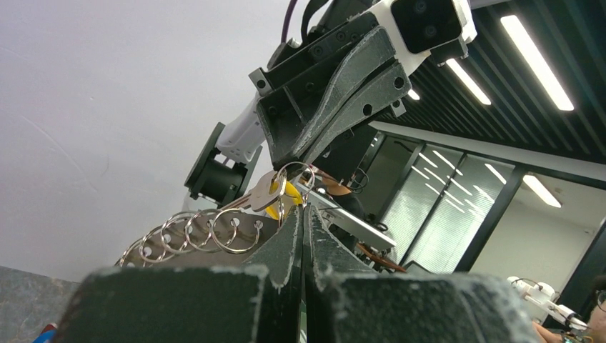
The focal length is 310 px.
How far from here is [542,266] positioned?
3.313 metres

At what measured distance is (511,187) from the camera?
149.51 inches

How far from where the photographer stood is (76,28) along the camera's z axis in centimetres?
61.2

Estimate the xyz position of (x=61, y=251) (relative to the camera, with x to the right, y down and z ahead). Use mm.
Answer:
(-552, 177, 685)

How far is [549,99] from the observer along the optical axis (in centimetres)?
274.4

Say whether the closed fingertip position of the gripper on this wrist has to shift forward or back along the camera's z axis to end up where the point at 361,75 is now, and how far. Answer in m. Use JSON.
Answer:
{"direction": "forward", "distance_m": 0.050}

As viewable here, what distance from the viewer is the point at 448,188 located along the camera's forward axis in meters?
4.303

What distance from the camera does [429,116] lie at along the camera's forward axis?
14.425 ft

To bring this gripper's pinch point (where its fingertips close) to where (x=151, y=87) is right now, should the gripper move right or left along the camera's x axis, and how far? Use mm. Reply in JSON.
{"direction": "left", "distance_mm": 349}

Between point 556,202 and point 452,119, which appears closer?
point 556,202

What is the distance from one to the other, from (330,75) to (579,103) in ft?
10.862

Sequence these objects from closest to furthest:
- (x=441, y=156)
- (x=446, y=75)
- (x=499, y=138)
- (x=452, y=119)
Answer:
1. (x=446, y=75)
2. (x=499, y=138)
3. (x=452, y=119)
4. (x=441, y=156)

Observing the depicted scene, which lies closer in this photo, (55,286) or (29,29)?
(29,29)

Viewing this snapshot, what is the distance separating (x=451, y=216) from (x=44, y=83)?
4322mm

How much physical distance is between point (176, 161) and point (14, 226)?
34.4cm

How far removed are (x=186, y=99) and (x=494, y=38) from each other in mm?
2719

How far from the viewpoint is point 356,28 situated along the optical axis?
8.25 inches

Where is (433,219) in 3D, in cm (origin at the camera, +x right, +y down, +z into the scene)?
(172.3, 64.3, 422.8)

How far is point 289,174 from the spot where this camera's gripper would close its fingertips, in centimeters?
2.1

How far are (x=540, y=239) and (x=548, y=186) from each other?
658mm

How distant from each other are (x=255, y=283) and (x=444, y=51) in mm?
240

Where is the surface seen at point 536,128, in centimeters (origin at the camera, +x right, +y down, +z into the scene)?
(240.0, -46.3, 321.0)

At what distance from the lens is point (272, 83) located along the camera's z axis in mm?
227

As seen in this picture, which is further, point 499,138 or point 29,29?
point 499,138

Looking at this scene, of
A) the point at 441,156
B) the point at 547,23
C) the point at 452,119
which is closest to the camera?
the point at 547,23

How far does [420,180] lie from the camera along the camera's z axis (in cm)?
461.6

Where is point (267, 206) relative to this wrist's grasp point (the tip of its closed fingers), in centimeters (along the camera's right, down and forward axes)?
(-1.8, -0.2, 0.6)
